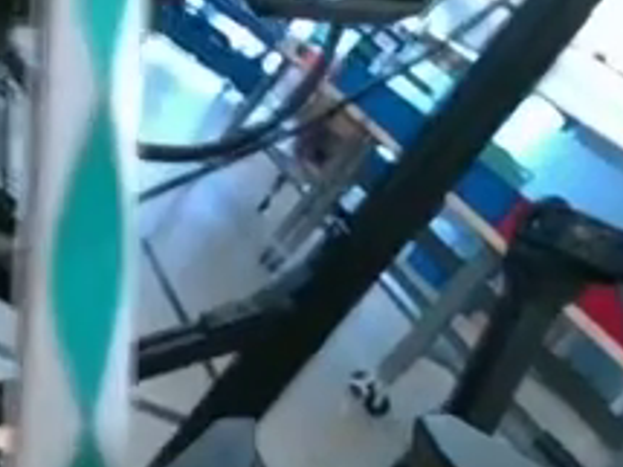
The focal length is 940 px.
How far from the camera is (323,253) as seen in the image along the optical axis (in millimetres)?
601

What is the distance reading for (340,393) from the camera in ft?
13.649

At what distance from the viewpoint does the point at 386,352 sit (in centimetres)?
451.9

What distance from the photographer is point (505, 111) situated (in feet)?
1.929

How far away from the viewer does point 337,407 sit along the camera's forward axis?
13.042 feet

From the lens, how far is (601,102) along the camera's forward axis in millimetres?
5069

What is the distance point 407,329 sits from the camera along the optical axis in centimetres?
457.4

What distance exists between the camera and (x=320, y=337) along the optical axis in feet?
1.998

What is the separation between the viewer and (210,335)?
22.84 inches
